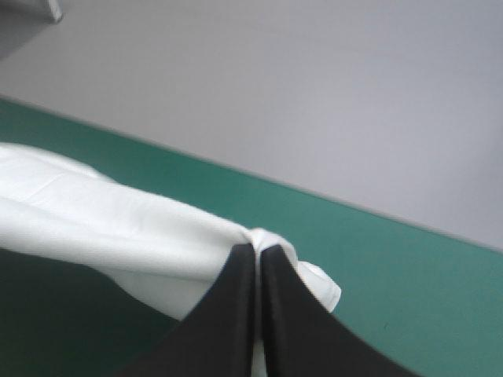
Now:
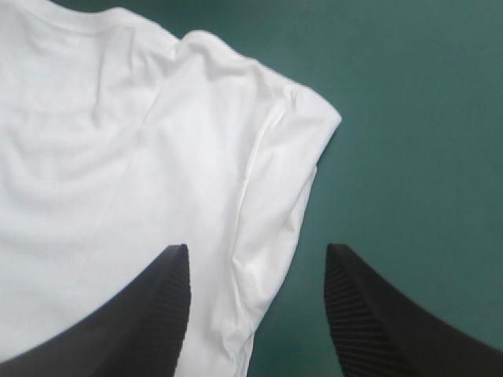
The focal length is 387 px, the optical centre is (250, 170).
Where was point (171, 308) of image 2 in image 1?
on the gripper
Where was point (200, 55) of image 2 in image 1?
out of view
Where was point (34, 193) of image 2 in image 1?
out of view
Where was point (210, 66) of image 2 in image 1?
out of view
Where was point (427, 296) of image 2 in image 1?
out of view
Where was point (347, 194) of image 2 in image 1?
out of view
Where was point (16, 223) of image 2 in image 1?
out of view
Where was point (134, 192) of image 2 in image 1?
out of view
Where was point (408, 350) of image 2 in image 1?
on the gripper
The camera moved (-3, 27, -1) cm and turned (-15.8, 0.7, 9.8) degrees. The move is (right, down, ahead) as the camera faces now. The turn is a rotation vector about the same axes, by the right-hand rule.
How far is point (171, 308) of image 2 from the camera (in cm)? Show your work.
In image 1: it moves with the camera, so can't triangulate
Estimated depth ≈ 10.0 cm
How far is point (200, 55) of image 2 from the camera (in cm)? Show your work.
In image 1: out of view, so can't triangulate
Estimated depth ≈ 38.2 cm
